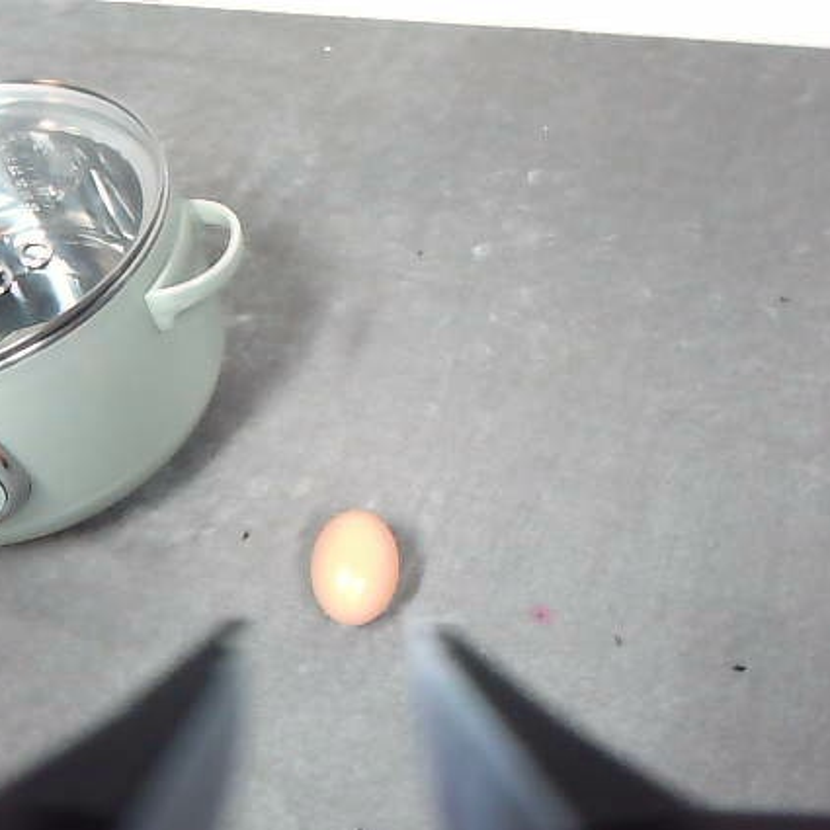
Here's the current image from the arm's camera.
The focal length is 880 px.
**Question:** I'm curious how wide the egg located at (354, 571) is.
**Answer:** 42 mm.

